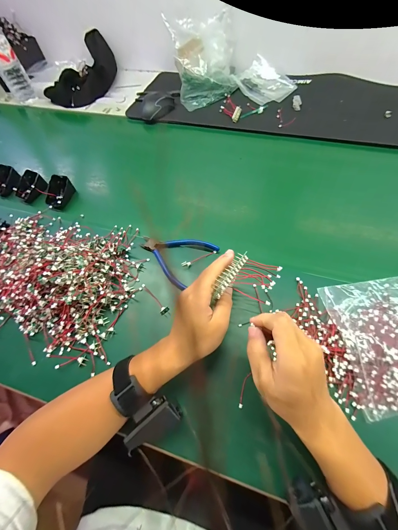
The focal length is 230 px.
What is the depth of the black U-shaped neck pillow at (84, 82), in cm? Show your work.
Edges: (102, 36), (53, 103)
Physical size: about 27.3 cm
Apparent size = sqrt((102 - 53)^2 + (103 - 36)^2) = 83 px
Distance from the camera = focal length * physical size / apparent size = 230 * 27.3 / 83 = 75.7 cm
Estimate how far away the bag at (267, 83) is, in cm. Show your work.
Edges: (245, 69), (284, 99)
Physical size: about 14.5 cm
Apparent size = sqrt((284 - 245)^2 + (99 - 69)^2) = 49 px
Distance from the camera = focal length * physical size / apparent size = 230 * 14.5 / 49 = 68.1 cm
